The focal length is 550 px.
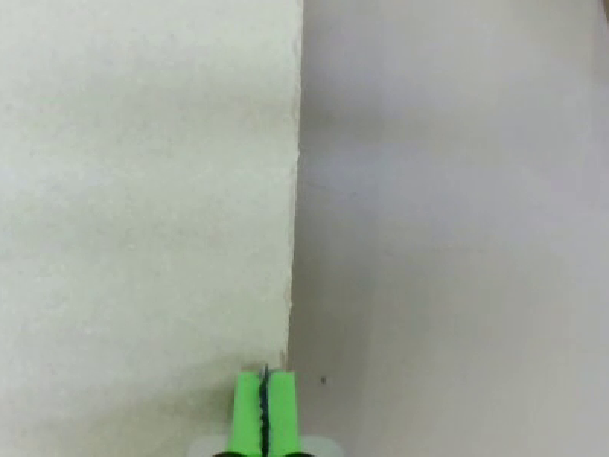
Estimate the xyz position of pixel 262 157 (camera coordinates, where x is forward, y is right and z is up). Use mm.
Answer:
(129, -10, 17)

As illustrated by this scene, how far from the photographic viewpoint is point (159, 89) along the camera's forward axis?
0.390 ft

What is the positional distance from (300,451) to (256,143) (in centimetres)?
7.0

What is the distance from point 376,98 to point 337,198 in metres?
0.042

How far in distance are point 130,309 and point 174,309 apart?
0.035 ft

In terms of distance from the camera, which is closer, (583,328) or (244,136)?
(244,136)

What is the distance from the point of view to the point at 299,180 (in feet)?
0.681

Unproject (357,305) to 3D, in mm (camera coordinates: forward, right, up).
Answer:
(216, 21, -31)

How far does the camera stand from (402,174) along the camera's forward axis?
0.689 feet

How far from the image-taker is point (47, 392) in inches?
4.72

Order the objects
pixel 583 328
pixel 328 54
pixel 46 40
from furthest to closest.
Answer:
pixel 583 328, pixel 328 54, pixel 46 40

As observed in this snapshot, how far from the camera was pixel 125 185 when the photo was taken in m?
0.120

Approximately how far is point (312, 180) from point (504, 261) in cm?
8.8

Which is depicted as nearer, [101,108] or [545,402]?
[101,108]

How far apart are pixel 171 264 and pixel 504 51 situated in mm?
163

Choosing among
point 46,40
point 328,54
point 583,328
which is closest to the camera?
point 46,40

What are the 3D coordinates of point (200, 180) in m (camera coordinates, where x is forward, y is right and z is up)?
(0.125, -0.024, 0.011)

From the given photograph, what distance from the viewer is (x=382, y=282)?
21.5 cm

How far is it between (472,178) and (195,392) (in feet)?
0.458

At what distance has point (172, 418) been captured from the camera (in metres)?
0.131

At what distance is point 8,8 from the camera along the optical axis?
0.346 ft

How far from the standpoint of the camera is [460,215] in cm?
21.4
